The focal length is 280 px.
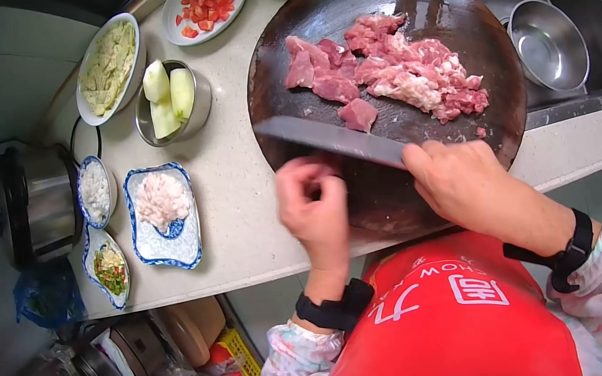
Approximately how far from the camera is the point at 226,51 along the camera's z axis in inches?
16.57

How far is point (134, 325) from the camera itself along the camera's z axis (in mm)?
829

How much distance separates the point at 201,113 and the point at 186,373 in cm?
103.9

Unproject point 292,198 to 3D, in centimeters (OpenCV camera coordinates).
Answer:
(-0.9, 1.0, 28.0)

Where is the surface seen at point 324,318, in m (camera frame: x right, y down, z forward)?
(0.022, 0.147, 0.293)

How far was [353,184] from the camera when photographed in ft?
1.137

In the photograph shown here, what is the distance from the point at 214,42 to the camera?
1.385 ft

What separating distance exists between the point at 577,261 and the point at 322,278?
0.856 ft

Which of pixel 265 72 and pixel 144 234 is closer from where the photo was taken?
pixel 265 72

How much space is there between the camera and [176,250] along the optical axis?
475 millimetres

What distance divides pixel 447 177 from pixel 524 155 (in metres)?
0.251

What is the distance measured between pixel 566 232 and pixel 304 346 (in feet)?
0.952

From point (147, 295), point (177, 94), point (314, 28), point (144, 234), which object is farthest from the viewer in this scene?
point (147, 295)

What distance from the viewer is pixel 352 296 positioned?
0.320 meters

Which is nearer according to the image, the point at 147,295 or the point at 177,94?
the point at 177,94

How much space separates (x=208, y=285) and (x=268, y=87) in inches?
14.10

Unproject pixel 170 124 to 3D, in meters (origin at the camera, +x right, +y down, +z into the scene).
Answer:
(-0.220, -0.106, 0.421)

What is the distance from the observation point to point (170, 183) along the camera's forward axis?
0.450 m

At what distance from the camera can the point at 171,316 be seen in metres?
1.025

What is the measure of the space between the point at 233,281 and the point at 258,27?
0.428 meters

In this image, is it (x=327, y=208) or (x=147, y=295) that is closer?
(x=327, y=208)

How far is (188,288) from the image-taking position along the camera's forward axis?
1.640 feet

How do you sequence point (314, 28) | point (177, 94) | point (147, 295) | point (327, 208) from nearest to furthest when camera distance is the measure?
point (327, 208) → point (314, 28) → point (177, 94) → point (147, 295)
